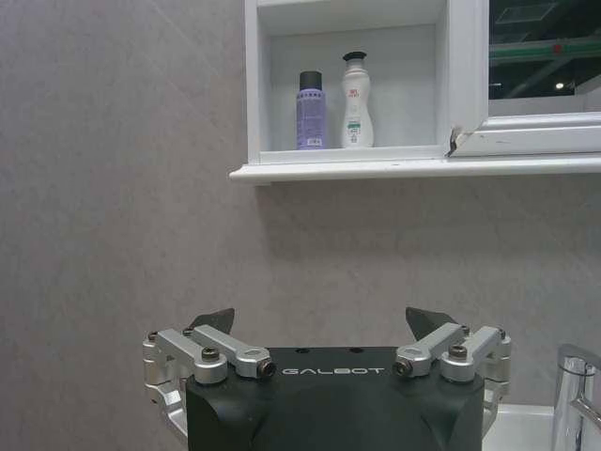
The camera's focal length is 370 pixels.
When the spot at pixel (540, 308) and the spot at pixel (41, 227) are compared by distance to the camera, the closer is the spot at pixel (540, 308).
The distance between the lens and the spot at pixel (74, 311) is 67.8 centimeters.
The direct distance between the spot at pixel (41, 227) and the spot at pixel (345, 239) works out to 55.7 centimeters.
The depth of the spot at pixel (484, 245) is 59.1 centimeters.
Looking through the camera, the spot at pixel (457, 243) is about 59.6 centimeters away.
